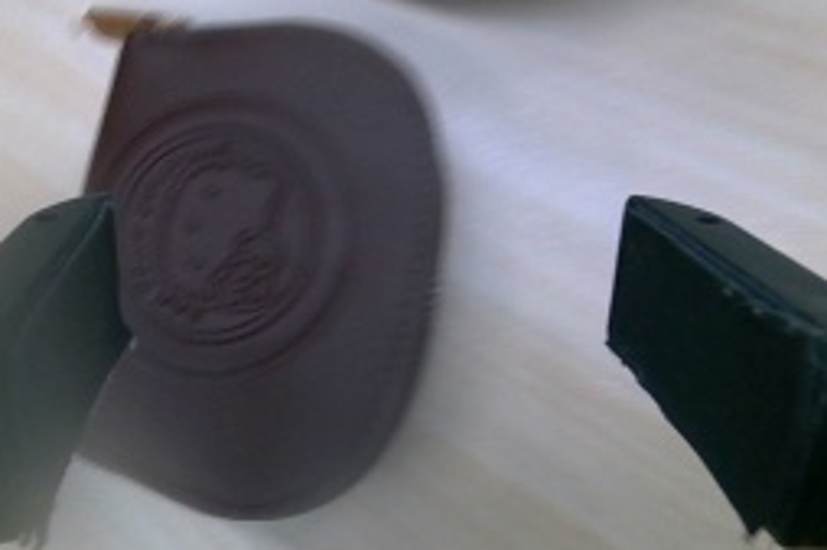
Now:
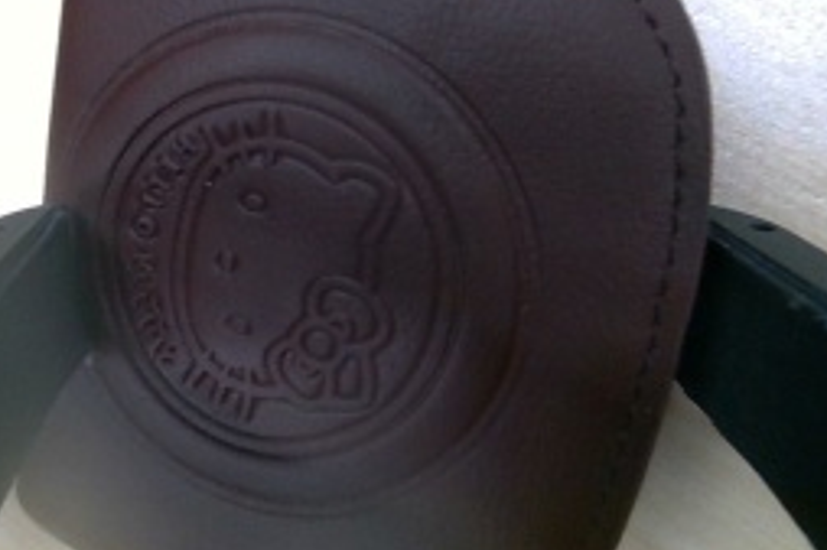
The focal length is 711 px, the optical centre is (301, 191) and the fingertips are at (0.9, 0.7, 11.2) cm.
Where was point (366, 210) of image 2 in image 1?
[271, 193]
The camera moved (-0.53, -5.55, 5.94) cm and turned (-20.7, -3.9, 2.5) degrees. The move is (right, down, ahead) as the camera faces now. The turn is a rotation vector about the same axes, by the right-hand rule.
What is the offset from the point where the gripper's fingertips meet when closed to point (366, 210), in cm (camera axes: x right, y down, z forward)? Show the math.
Same point in image 1: (271, 193)
Lens distortion: small
Corrected for the turn = (271, 193) rotated by (20.7, 3.9, -2.5) degrees = (314, -75)
Shift in y = -75 - 210 = -285 px
Pixels from centre = -75 - 191 = -266 px
Depth = (focal length * move down - pixels from centre * move ahead) / shift = (711 * (-5.55) - (-266) * 5.94) / (-285) = (-3946.05 - (-1580.04)) / (-285) = -2366.01 / (-285) = 8.3 cm
Right of the camera = (x - centre x) * depth / focal length = (366 - 301) * 8.3 / 711 = 0.8 cm
Down from the camera = (y - centre y) * depth / focal length = (210 - 191) * 8.3 / 711 = 0.2 cm
From the fingertips = (right, down, depth) - fingertips = (0.8, 0.2, 8.3) - (0.9, 0.7, 11.2) = (-0.1, -0.5, -2.9) cm
Is that point where the fingertips would close? maybe
